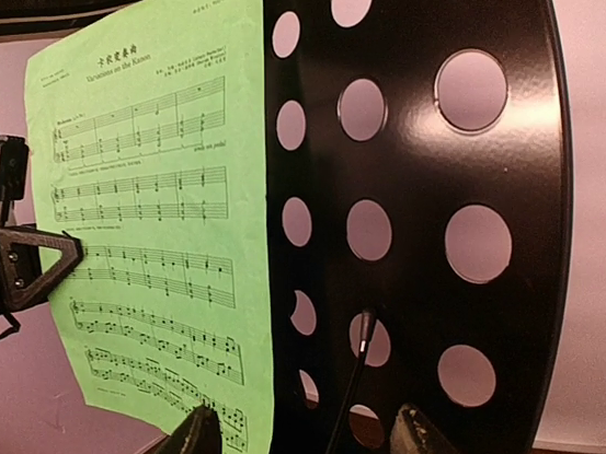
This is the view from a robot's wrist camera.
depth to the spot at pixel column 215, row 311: 7.2 in
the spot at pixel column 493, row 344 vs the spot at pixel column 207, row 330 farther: the spot at pixel column 207, row 330
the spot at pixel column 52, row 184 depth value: 8.9 in
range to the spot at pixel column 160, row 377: 8.6 in
